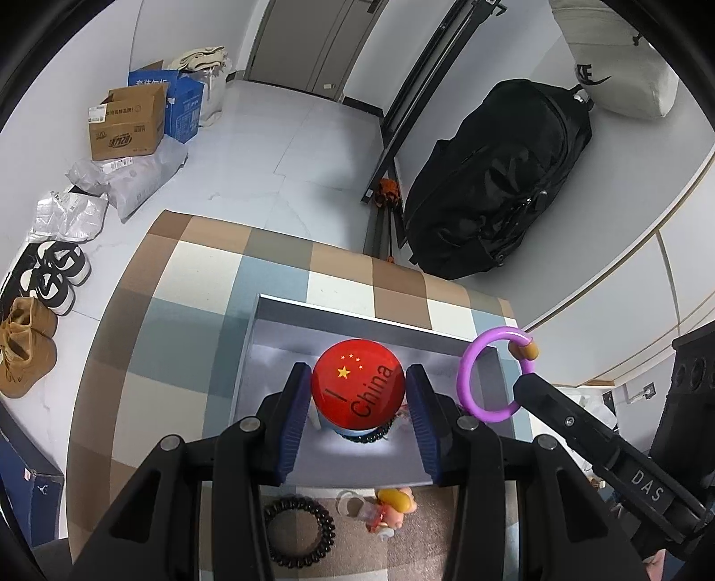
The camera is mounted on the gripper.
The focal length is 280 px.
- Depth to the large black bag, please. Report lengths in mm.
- 360 millimeters
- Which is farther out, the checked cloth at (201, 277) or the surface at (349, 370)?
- the checked cloth at (201, 277)
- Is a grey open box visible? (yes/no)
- yes
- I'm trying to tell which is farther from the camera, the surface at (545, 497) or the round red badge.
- the round red badge
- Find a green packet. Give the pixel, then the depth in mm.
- green packet not visible
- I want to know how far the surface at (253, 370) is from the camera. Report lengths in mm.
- 180 millimeters
